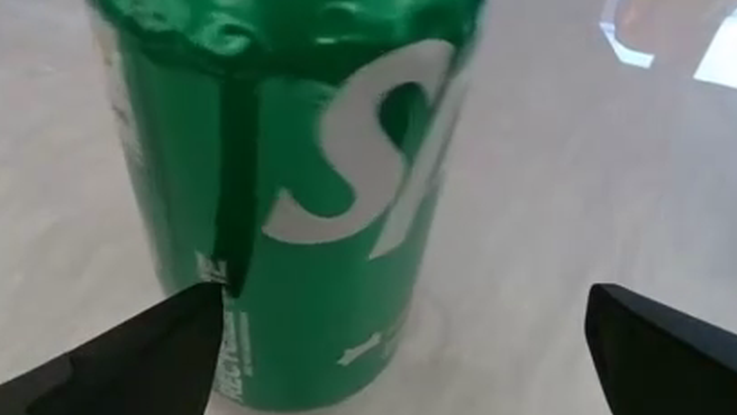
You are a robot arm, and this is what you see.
**Which one is deeper in the image, the point at column 45, row 121 or the point at column 312, row 134?**
point at column 45, row 121

**Which one is deeper in the image, the point at column 595, row 31 or the point at column 440, row 22?**
point at column 595, row 31

**Which one is deeper in the image, the point at column 395, row 378 or the point at column 67, row 383?**
point at column 395, row 378

**Camera-to-point at column 674, row 226 range? Answer in centimeters.**
21.1

**For the log: distance between the point at column 312, row 134 and the point at column 67, row 383? Answer in centimeters.**
4.3

**How far from the point at column 45, row 121 is the point at column 395, row 378? Answer in centimeters.**
17.4

